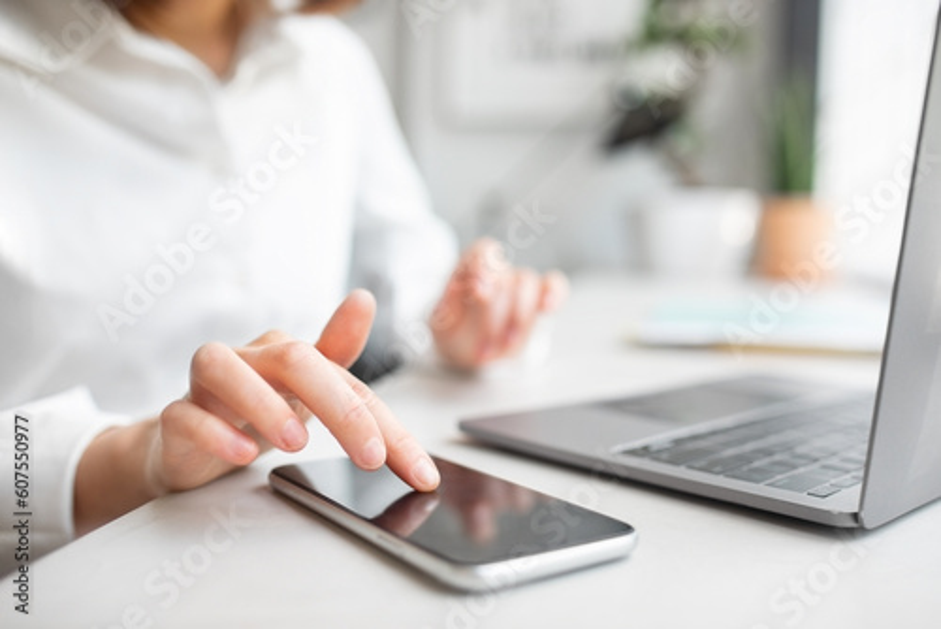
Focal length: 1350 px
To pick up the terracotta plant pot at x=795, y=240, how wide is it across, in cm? Just about 11 centimetres.
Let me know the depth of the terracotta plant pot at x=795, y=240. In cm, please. Around 171 centimetres.
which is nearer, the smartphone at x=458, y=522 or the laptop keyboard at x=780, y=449 The smartphone sits closer.
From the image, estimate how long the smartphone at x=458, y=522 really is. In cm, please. I make the smartphone at x=458, y=522 about 15 centimetres.
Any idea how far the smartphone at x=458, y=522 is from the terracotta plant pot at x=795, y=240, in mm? I get 1251 millimetres.
